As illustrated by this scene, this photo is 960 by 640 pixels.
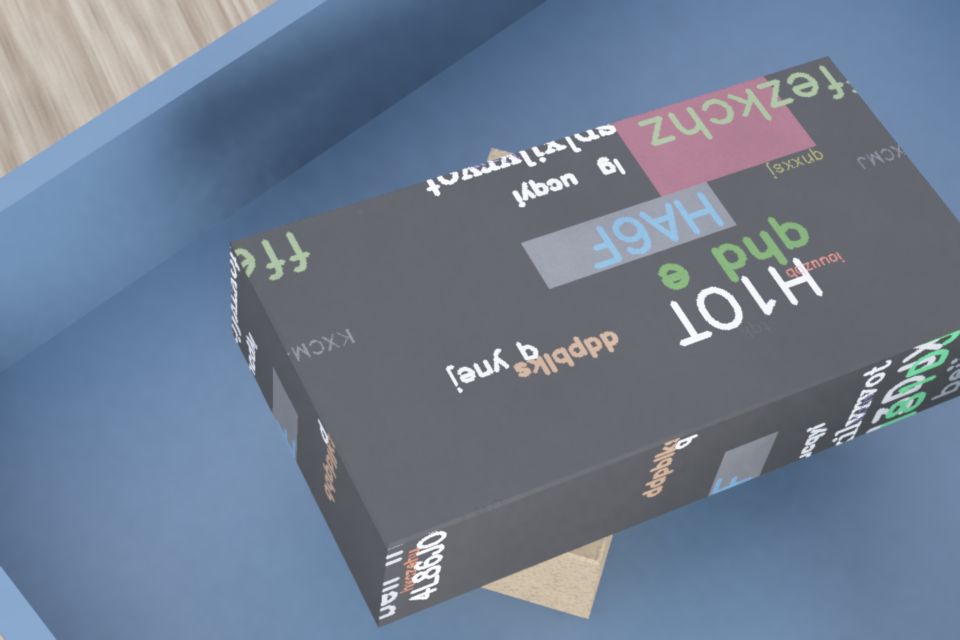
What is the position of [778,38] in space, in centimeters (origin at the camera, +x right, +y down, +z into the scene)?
(9.9, -9.3, 59.5)

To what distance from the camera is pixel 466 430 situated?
412mm

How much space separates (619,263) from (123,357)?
0.170m

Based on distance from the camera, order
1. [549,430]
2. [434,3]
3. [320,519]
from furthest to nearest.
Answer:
[434,3] > [320,519] > [549,430]

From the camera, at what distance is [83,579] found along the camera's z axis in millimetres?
504

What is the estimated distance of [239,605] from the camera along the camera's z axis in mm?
501

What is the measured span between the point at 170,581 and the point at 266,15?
162 millimetres

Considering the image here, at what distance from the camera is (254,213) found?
561 mm

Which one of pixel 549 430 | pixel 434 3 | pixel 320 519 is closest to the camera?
pixel 549 430

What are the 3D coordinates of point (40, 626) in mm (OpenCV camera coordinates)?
(-104, 72, 423)

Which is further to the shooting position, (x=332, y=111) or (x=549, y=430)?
(x=332, y=111)

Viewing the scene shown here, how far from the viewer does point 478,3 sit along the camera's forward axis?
0.571 m

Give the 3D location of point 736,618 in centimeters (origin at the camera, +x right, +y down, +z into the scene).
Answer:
(7.2, 8.3, 50.1)

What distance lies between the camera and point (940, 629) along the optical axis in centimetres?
50.0

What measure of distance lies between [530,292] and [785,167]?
8.2 cm

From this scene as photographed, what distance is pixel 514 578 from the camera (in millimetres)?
489

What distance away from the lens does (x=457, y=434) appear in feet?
1.348

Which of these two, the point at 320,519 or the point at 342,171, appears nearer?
the point at 320,519

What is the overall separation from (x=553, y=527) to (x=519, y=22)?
22.7 centimetres

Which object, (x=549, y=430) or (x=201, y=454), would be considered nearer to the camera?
(x=549, y=430)

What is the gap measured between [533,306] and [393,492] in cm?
6.3

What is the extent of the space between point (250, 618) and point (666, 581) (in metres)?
0.117

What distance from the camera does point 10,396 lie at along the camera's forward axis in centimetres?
53.0
